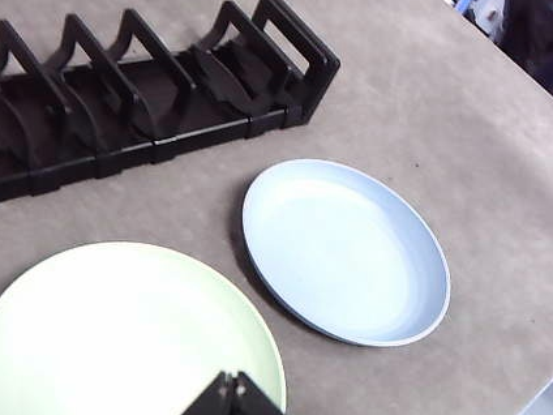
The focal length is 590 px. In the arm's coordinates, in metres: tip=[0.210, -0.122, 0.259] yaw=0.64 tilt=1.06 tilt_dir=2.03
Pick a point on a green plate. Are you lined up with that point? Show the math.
Green plate: pixel (125, 364)
Where the gripper would land, going straight down: below the picture
Gap right in the picture ≈ 0.002 m
Gap up in the picture ≈ 0.141 m
Picture right, in the arm's axes = (cos(yaw), sin(yaw)) = (cos(0.64), sin(0.64)) = (0.802, 0.597)
Picture up, in the arm's axes = (-sin(yaw), cos(yaw)) = (-0.597, 0.802)
Move = gap right × picture right + gap up × picture up = 0.002 × (0.802, 0.597) + 0.141 × (-0.597, 0.802) = (-0.083, 0.114) m
Goal = tip + move = (0.210, -0.122) + (-0.083, 0.114) = (0.127, -0.008) m
Distance to move = √((-0.083)² + 0.114²) = 0.141 m
Lined up (within 0.02 m)? 0.141 ≥ 0.02, so no
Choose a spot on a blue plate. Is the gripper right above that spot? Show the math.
Blue plate: pixel (347, 252)
Where the gripper would land, going straight down: below the picture
Gap right in the picture ≈ 0.191 m
Gap up in the picture ≈ 0.292 m
Picture right, in the arm's axes = (cos(yaw), sin(yaw)) = (cos(0.64), sin(0.64)) = (0.802, 0.597)
Picture up, in the arm's axes = (-sin(yaw), cos(yaw)) = (-0.597, 0.802)
Move = gap right × picture right + gap up × picture up = 0.191 × (0.802, 0.597) + 0.292 × (-0.597, 0.802) = (-0.021, 0.348) m
Goal = tip + move = (0.210, -0.122) + (-0.021, 0.348) = (0.189, 0.226) m
Distance to move = √((-0.021)² + 0.348²) = 0.349 m
Lined up (within 0.02 m)? 0.349 ≥ 0.02, so no
